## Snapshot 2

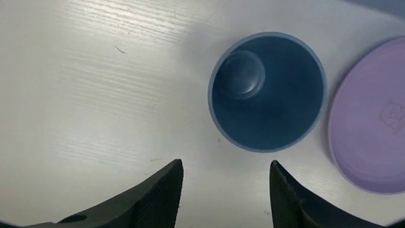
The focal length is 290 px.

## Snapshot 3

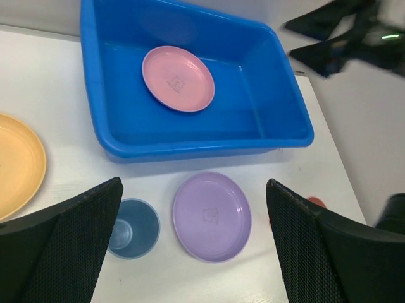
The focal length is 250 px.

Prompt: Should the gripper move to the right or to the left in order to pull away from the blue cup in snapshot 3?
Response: Right

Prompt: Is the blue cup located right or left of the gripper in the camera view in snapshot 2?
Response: Right

